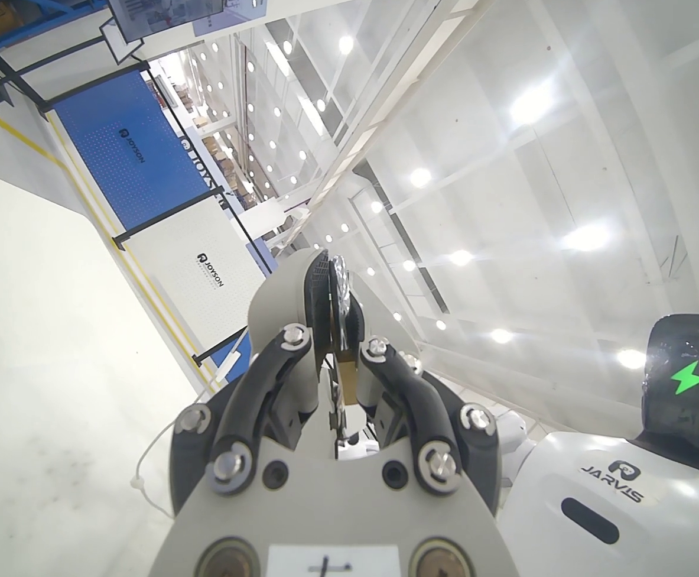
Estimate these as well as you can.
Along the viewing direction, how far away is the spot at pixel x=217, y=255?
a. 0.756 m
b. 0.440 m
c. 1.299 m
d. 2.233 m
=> d
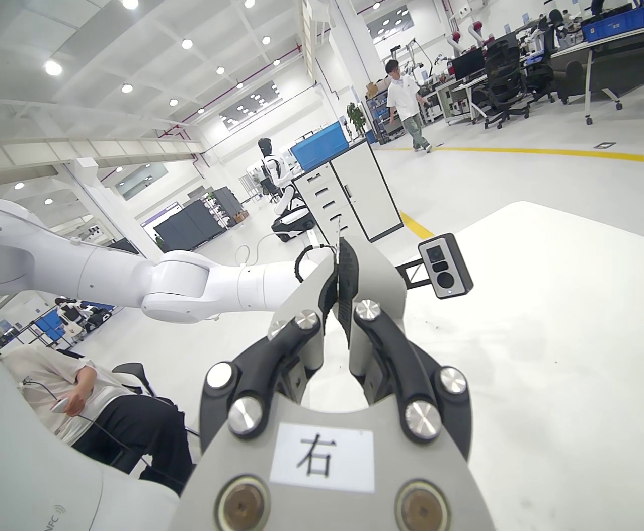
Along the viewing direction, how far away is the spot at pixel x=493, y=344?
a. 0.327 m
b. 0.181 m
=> a
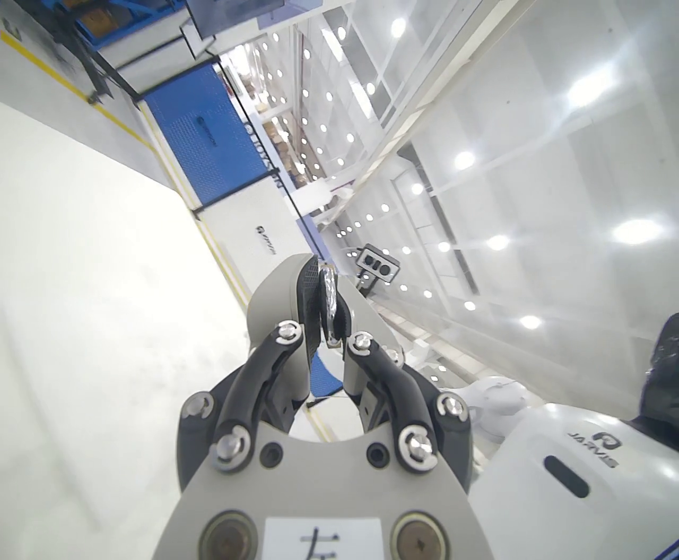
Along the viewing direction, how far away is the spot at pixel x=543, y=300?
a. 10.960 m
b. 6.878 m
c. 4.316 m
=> c
